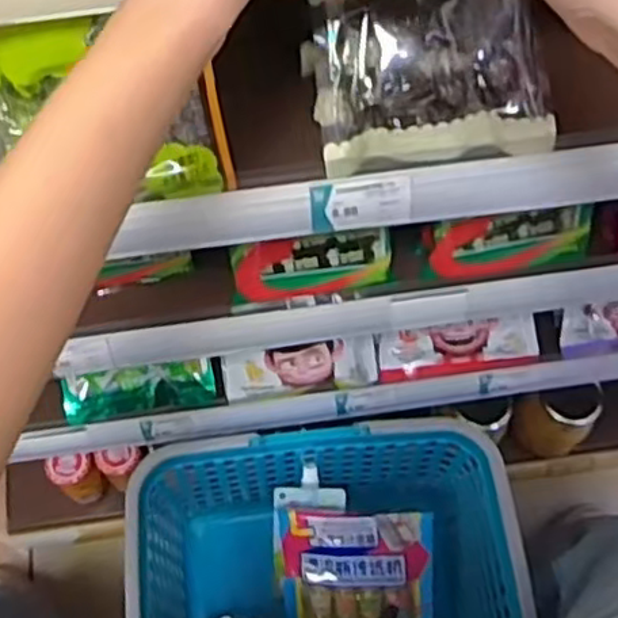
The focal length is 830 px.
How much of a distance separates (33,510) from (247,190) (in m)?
0.740

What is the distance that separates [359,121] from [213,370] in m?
0.438

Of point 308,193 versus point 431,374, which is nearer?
point 308,193

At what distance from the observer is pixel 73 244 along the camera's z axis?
315 mm

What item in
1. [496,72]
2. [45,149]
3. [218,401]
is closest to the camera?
[45,149]

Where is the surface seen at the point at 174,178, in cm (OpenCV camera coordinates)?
(-9.1, -8.8, 55.5)

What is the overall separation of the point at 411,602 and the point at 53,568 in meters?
0.594

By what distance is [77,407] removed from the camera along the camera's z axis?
918 mm

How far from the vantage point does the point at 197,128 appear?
53.6 centimetres

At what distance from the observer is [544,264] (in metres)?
0.745

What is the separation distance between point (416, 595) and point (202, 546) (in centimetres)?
26.9

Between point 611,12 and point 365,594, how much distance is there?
74.1cm

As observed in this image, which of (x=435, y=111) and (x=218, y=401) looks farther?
(x=218, y=401)

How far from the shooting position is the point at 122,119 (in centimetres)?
31.4

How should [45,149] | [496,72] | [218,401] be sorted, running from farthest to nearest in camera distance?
[218,401] > [496,72] > [45,149]

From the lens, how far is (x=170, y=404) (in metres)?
0.915

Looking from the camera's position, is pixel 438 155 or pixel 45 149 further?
pixel 438 155

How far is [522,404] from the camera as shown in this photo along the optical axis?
3.682 ft

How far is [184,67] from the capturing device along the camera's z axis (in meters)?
0.323

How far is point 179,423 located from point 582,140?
54.1 cm

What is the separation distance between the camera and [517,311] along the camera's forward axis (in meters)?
0.930

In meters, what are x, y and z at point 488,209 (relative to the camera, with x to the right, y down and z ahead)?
(0.125, -0.070, 0.593)

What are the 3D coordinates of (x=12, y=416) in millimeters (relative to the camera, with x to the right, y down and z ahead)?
(-116, 42, 319)
